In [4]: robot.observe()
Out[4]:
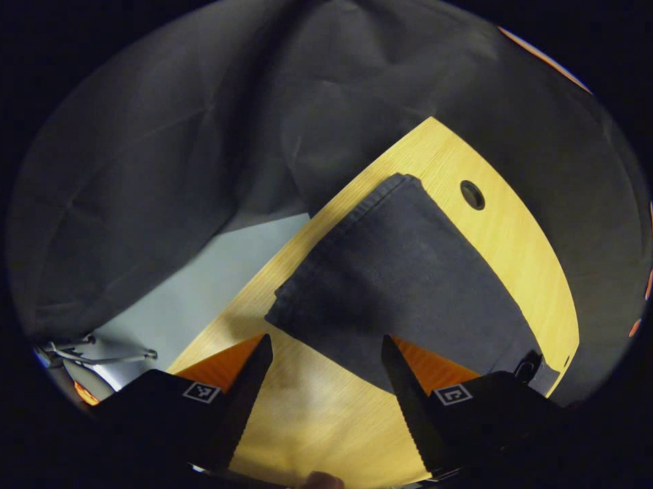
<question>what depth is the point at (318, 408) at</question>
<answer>19.2 cm.</answer>
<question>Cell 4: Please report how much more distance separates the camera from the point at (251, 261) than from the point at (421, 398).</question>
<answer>96.4 cm.</answer>
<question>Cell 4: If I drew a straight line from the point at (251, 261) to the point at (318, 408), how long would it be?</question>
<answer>92.5 cm.</answer>
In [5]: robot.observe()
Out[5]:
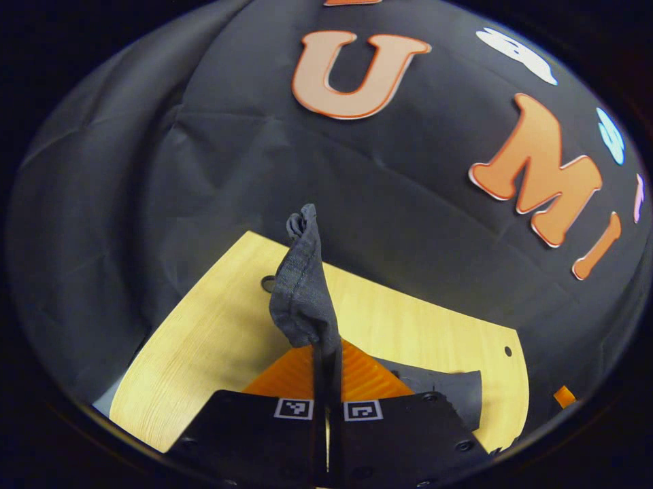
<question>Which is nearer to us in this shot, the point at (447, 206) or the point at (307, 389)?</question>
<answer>The point at (307, 389).</answer>
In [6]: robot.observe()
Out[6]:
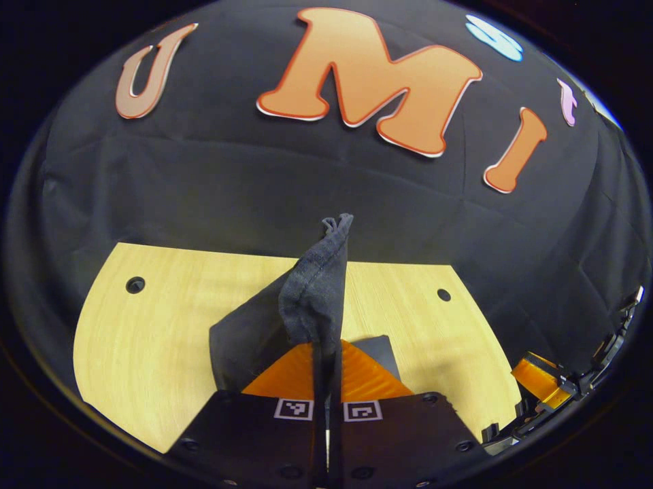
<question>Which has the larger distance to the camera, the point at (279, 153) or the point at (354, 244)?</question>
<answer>The point at (354, 244).</answer>
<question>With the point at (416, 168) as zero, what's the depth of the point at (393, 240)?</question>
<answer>17.4 cm.</answer>
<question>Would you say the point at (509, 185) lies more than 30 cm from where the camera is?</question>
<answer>Yes.</answer>
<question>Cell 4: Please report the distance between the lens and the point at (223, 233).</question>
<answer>101.2 cm.</answer>
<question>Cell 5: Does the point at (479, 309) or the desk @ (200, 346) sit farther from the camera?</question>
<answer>The point at (479, 309).</answer>
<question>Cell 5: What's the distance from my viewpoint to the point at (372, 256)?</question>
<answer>57.8 cm.</answer>
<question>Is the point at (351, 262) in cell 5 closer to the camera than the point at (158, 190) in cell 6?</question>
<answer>No.</answer>
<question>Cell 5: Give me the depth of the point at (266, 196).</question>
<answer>55.1 cm.</answer>
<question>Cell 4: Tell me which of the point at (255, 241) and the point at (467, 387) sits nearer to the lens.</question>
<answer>The point at (467, 387).</answer>
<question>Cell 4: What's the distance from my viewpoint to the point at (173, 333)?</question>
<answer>84.5 cm.</answer>
